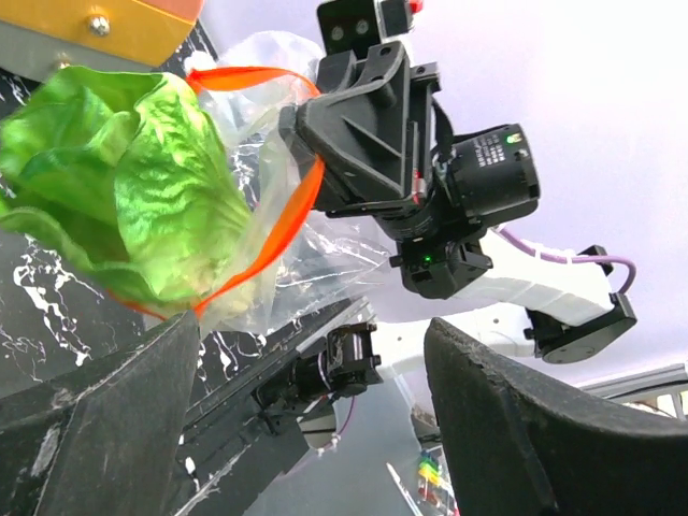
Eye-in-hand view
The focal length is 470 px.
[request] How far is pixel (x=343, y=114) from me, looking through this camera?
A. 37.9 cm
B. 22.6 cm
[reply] B
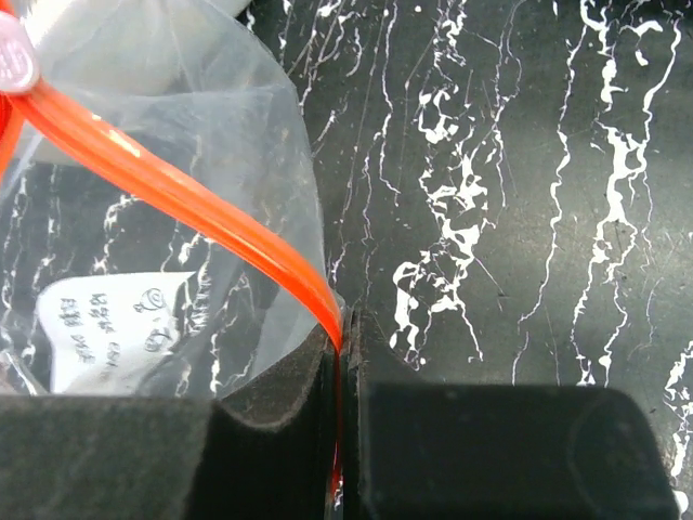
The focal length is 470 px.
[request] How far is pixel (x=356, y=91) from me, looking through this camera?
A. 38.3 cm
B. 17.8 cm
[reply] A
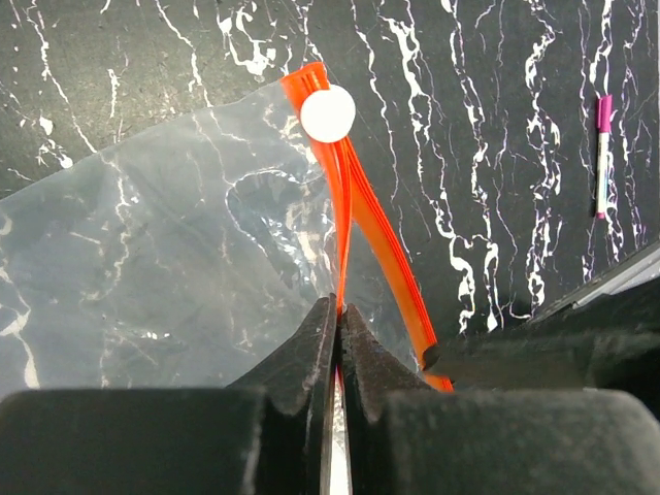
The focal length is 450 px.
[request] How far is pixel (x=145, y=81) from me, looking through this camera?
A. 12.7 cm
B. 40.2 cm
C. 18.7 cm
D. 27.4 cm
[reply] D
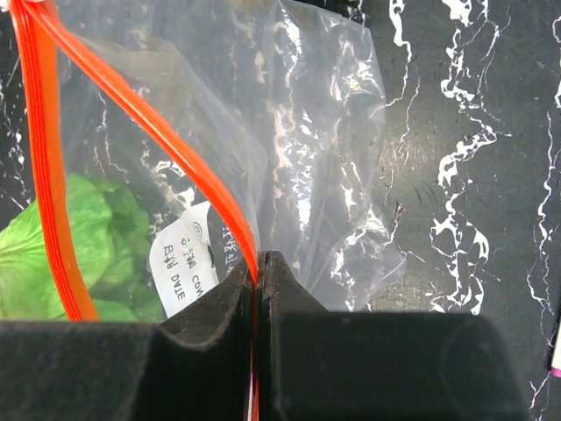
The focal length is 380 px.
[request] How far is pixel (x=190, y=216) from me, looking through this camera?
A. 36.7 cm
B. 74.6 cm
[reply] A
